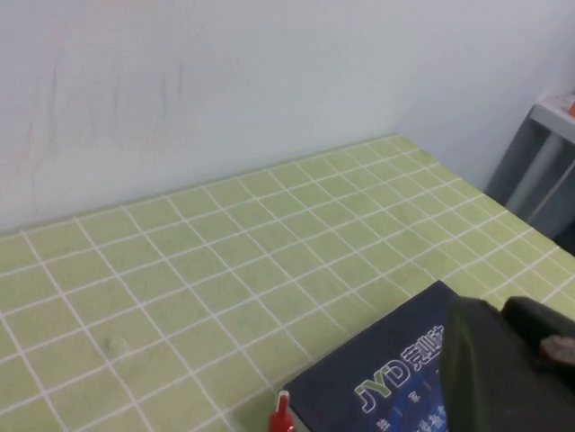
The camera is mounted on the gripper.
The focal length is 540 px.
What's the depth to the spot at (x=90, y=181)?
0.525 m.
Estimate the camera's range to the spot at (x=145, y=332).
Approximately 0.445 m.
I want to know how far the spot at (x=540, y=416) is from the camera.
0.069 m.
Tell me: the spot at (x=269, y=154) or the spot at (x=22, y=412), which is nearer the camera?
Looks like the spot at (x=22, y=412).
